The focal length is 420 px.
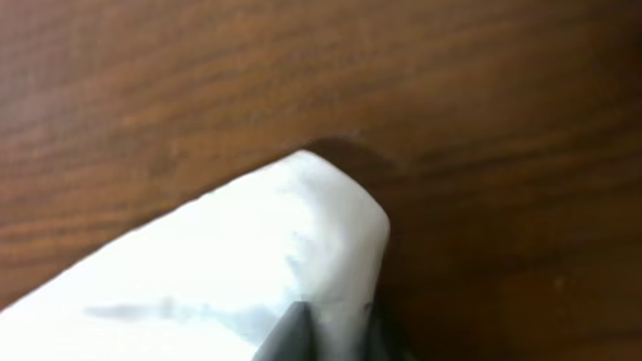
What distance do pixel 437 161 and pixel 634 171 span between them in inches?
1.66

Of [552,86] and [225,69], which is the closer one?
[552,86]

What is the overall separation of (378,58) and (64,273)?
11.3 centimetres

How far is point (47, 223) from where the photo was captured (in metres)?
0.136

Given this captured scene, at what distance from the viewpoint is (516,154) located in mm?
95

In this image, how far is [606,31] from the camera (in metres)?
0.092

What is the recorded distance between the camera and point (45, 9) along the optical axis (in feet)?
0.495

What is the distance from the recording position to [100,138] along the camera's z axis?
0.134 meters

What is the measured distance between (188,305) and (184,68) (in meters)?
0.070

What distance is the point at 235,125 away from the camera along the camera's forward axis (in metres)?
0.120

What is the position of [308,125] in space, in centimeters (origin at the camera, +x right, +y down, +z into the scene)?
(-0.3, -1.5, 11.3)

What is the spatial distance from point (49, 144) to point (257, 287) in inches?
3.60

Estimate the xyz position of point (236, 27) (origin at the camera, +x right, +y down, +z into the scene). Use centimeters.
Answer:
(-2.5, -4.6, 12.4)

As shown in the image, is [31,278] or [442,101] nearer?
[442,101]

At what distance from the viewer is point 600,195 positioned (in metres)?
0.088

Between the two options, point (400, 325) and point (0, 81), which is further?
point (0, 81)

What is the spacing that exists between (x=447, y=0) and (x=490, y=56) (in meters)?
0.019

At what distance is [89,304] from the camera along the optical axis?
12.2 cm

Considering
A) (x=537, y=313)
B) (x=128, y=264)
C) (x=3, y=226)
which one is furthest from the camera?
(x=3, y=226)

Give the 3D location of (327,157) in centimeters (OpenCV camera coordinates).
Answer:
(0.2, -0.6, 10.9)

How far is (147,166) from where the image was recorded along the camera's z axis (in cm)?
12.7

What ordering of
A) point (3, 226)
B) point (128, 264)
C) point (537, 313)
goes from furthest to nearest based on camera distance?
1. point (3, 226)
2. point (128, 264)
3. point (537, 313)

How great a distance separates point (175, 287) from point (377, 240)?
5.7cm
